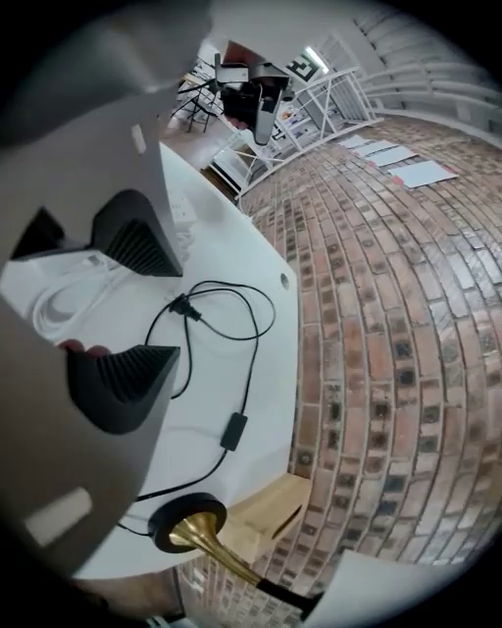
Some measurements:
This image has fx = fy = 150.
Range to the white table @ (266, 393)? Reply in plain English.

The camera is 29.6 cm from the white table @ (266, 393).

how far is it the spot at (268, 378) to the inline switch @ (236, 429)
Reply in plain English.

Estimated: 13.4 cm.

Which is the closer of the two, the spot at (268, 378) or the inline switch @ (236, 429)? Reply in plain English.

That's the inline switch @ (236, 429).

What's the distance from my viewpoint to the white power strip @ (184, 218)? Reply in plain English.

I'd say 20.7 cm.

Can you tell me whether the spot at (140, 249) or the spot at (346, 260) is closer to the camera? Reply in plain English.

The spot at (140, 249) is the nearer one.

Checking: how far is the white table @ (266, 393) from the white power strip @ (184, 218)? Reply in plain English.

Approximately 37.2 cm.

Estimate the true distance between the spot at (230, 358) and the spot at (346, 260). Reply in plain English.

Best guess: 49.1 cm.

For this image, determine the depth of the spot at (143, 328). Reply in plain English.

Depth: 15.2 cm.

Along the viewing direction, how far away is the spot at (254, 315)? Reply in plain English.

I'd estimate 31.8 cm.

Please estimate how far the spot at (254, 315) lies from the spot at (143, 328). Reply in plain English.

Estimated: 21.3 cm.

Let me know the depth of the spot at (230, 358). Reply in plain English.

About 24.4 cm from the camera.

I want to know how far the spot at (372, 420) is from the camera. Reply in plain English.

Depth: 24.3 cm.

